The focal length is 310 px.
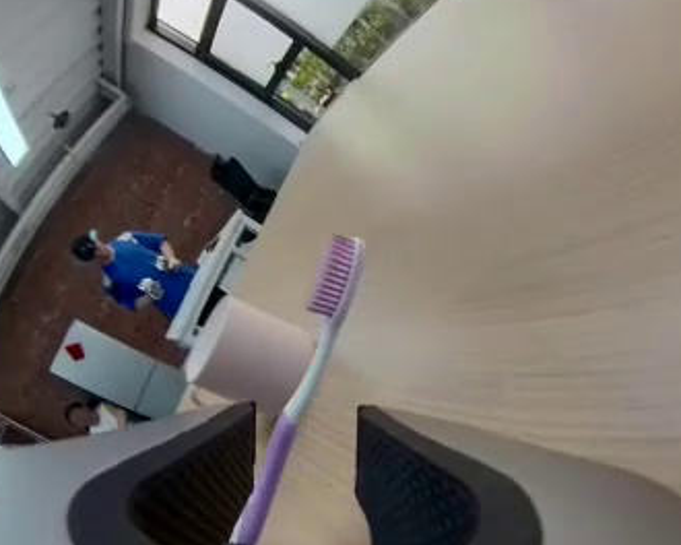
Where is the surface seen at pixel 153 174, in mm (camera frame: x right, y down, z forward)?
(-2176, -1144, 3173)

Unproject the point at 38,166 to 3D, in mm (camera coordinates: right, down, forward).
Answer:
(-3150, -1096, 2308)

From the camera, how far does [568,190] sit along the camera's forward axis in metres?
0.140

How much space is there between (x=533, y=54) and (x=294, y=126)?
3261mm

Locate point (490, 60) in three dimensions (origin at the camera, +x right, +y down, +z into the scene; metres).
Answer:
(0.150, -0.204, 0.255)

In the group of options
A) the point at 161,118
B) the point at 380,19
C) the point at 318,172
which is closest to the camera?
the point at 318,172

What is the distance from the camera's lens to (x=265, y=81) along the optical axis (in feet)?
9.134

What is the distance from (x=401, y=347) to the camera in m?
0.192

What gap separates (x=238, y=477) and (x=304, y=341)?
19.1 cm

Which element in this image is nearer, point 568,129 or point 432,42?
point 568,129

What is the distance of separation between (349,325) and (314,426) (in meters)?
0.083

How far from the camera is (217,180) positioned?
9.770 ft

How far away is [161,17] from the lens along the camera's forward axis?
7.469ft

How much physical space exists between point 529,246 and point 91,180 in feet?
13.149

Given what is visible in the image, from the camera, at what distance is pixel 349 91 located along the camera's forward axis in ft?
2.453

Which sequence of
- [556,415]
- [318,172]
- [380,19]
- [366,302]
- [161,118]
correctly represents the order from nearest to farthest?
[556,415] < [366,302] < [318,172] < [380,19] < [161,118]

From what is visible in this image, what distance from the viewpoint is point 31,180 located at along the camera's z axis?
7.611 feet

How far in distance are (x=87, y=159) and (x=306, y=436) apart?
403.9 centimetres

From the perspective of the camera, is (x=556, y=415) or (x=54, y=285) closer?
(x=556, y=415)

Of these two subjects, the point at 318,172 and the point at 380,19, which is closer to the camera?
the point at 318,172

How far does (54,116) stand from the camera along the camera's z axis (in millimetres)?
1790

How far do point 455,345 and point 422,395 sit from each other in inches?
1.25

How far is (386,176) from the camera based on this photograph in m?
0.326
